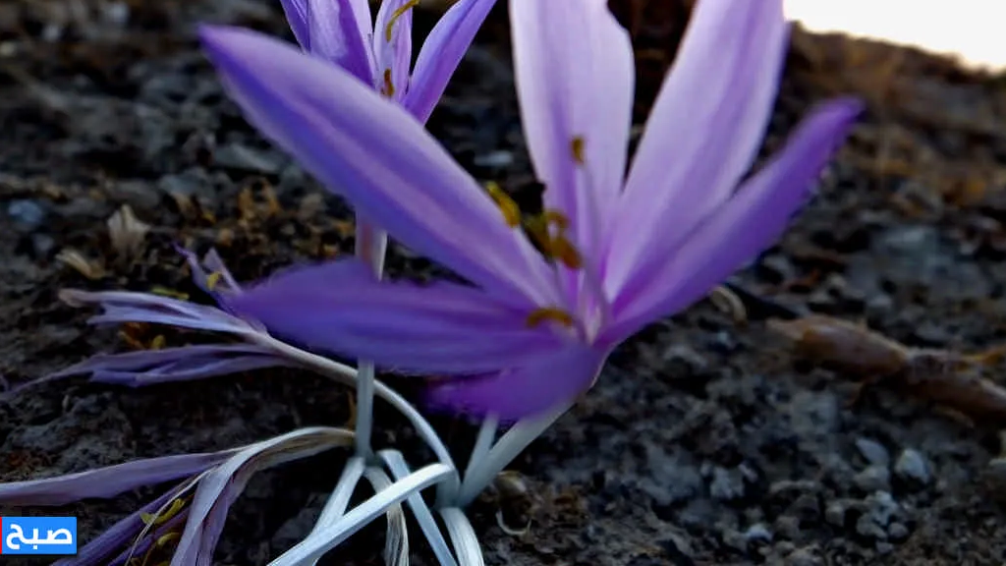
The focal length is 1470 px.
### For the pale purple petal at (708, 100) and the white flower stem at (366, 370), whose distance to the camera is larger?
the white flower stem

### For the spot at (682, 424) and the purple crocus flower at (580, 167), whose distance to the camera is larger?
the spot at (682, 424)

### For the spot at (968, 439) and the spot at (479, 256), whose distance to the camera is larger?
the spot at (968, 439)

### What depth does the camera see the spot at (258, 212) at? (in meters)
0.273 m

